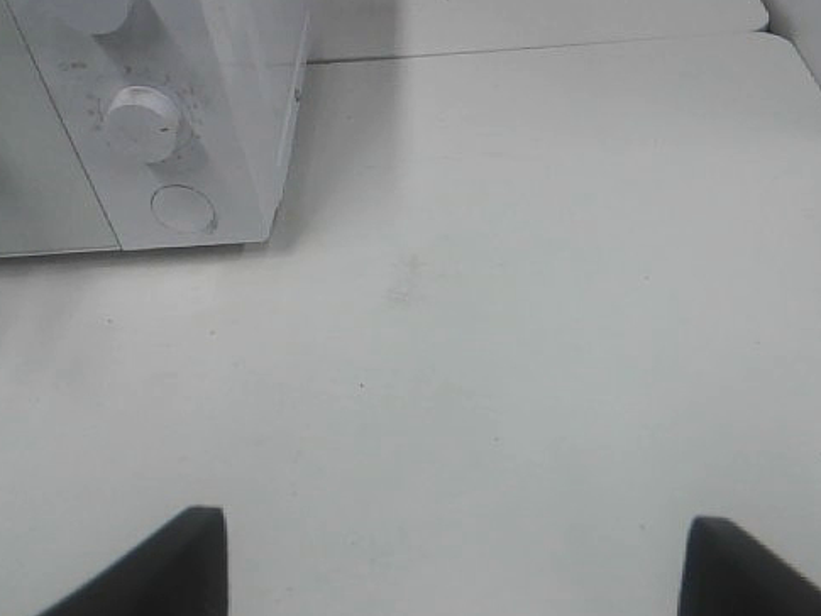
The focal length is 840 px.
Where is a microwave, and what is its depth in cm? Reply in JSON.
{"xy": [107, 112], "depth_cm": 45.6}
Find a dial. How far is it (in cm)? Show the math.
Location: (92, 5)
Endpoints: (49, 5), (131, 5)
Size in pixels = 131 − 49 = 82 px
Actual size ≈ 3.7 cm
Distance = focal length × actual size ÷ size in pixels = 840 × 3.7 ÷ 82 = 37.9 cm
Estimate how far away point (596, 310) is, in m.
0.490
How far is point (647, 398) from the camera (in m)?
0.444
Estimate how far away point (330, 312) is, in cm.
50.1
